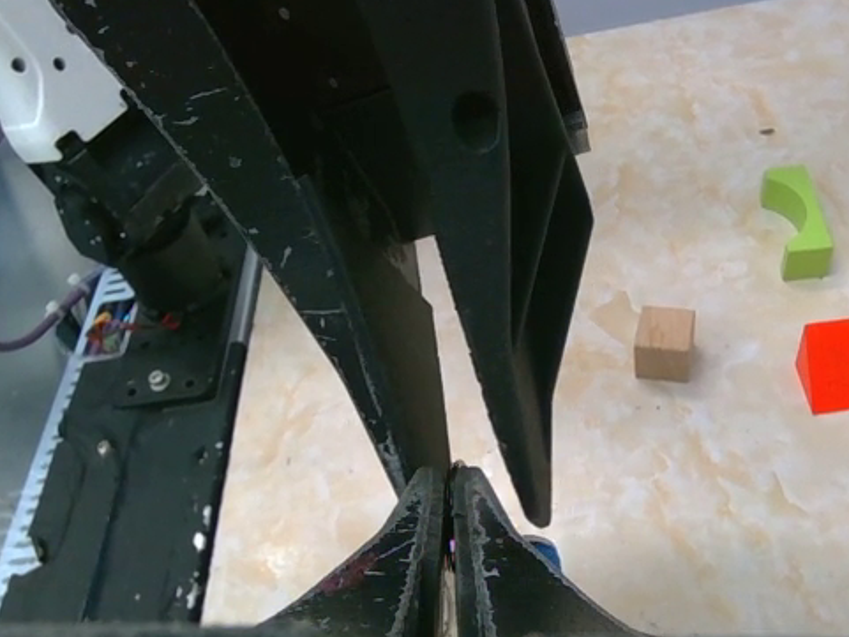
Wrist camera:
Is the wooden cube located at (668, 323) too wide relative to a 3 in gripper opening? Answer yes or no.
No
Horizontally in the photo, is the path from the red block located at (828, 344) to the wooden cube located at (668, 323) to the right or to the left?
Left
